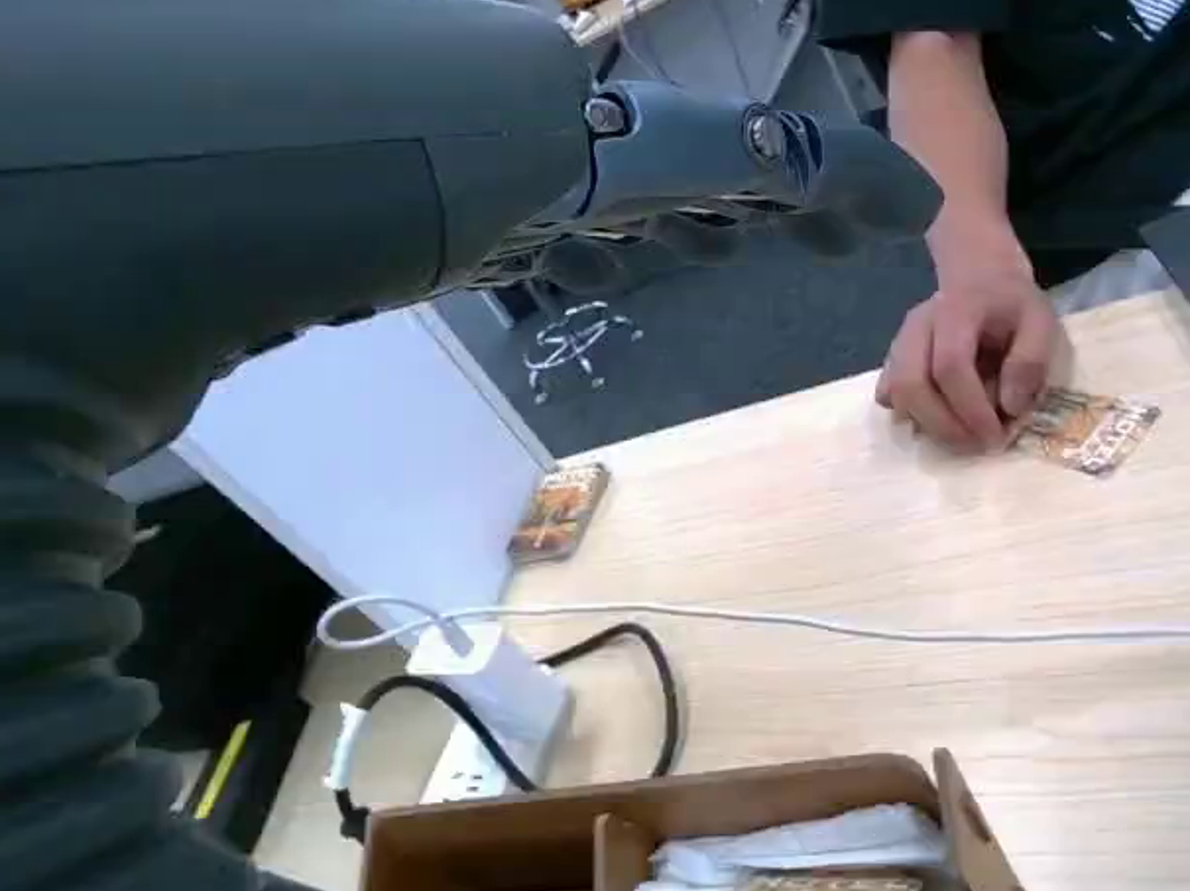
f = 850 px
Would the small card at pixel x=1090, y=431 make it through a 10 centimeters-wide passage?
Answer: Yes
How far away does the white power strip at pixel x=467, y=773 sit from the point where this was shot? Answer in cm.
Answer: 41.9 centimeters
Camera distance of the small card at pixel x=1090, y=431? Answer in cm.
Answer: 41.9 centimeters
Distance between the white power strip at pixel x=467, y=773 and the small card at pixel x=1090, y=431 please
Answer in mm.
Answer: 355 millimeters
